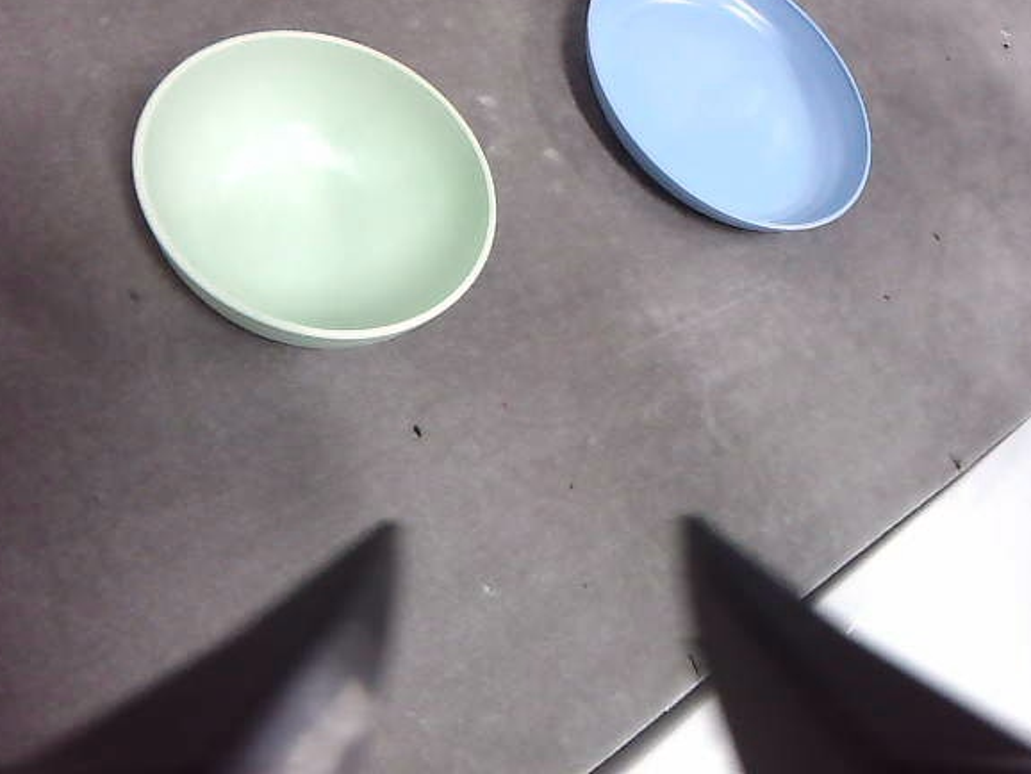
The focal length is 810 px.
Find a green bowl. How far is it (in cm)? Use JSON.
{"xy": [313, 184], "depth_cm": 36.2}
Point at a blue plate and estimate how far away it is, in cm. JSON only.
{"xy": [726, 91], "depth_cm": 50.9}
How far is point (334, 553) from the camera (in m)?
0.315
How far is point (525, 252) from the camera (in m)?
0.407
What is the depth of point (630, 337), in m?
0.413
